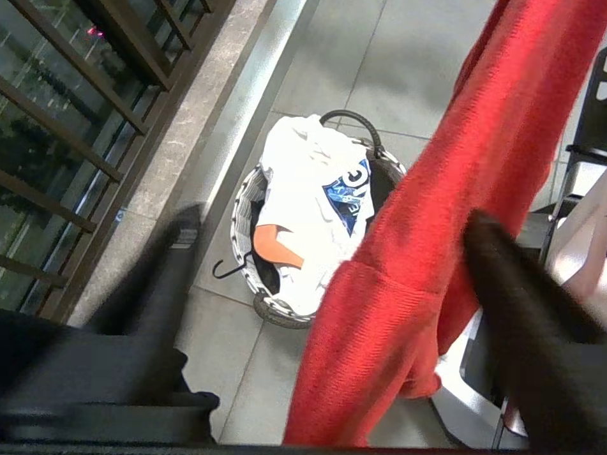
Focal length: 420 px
(1) The laundry basket @ (245,216) is how far from the camera, in mm?
Solution: 849 mm
(2) What depth would a depth sensor at the camera report for the white T-shirt @ (307,189), in mm?
Solution: 802 mm
(3) I'm wondering how far the laundry basket @ (245,216) is from the white T-shirt @ (307,189). In mm, please.
Solution: 144 mm
(4) Check if pixel (45,103) is closer to camera than pixel (143,129).
Solution: yes
(5) Range to pixel (445,401), in mm?
Solution: 727 mm
